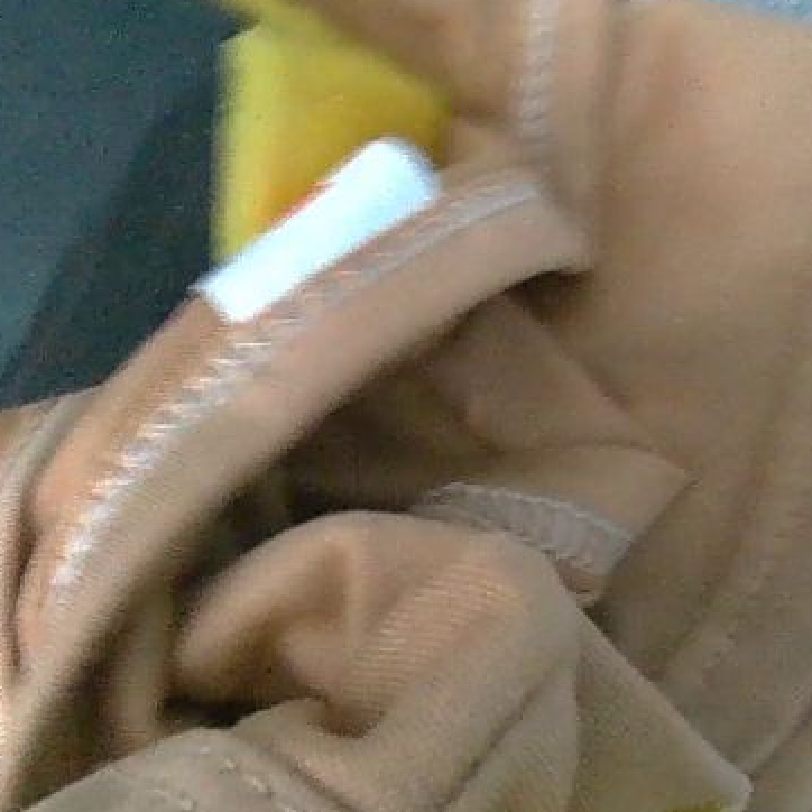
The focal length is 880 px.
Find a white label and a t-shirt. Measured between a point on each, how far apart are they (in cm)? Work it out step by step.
White label: at (312, 225), depth: about 8.8 cm
T-shirt: at (777, 346), depth: about 9.8 cm
Difference across the image: about 5.2 cm
Depth difference = 9.8 - 8.8 = 1.0 cm
Distance = sqrt(difference across the image^2 + depth difference^2) = sqrt(5.2^2 + 1.0^2) = 5.3 cm
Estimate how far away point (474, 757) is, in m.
0.063
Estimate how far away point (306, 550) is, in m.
0.075
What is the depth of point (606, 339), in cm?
10.5
